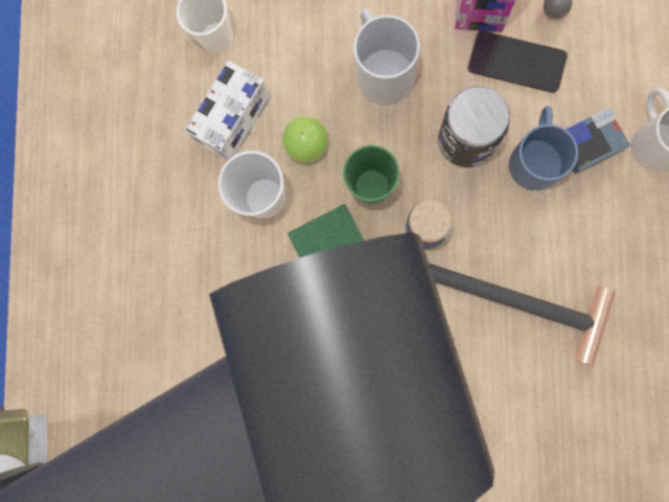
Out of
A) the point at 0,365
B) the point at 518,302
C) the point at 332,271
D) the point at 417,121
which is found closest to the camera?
the point at 332,271

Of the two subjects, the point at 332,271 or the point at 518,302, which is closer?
the point at 332,271

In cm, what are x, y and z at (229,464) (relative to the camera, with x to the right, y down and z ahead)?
(-4.3, 8.7, 26.2)

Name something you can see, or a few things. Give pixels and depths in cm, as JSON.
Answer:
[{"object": "jar", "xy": [474, 126], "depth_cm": 85.9}, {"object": "phone", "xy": [517, 62], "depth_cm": 97.9}, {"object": "cup", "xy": [205, 21], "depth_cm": 101.2}, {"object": "box", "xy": [229, 111], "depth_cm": 93.1}]

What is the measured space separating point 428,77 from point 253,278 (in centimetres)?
82.5

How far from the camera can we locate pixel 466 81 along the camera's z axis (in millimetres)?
990

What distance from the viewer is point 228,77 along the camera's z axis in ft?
3.072

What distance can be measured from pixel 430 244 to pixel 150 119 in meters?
0.484

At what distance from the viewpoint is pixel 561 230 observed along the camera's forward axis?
957mm

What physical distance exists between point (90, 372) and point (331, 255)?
0.861 m

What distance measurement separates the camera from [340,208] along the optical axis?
95.4 cm

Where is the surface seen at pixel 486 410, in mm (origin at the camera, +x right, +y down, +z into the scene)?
(221, 231, 939)

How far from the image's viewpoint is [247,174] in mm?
952

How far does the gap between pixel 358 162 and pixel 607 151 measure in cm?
36.2

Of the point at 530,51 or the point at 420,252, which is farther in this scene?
the point at 530,51

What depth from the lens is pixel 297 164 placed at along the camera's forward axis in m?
0.996

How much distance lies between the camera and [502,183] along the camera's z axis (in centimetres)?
97.0

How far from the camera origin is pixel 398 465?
0.730 ft
